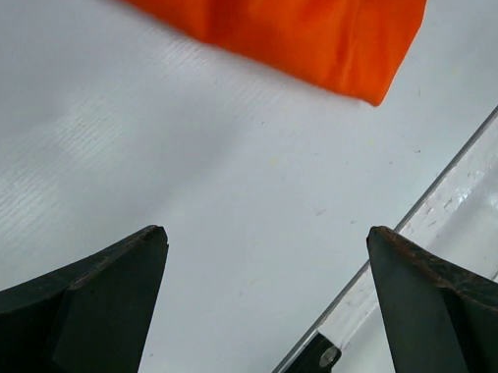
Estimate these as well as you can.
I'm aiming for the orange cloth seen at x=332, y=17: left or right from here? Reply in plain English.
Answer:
Should be right.
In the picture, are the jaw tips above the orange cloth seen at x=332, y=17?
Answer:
No.
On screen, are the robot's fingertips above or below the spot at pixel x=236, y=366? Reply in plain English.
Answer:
The robot's fingertips appear above the spot at pixel x=236, y=366 in the photo.
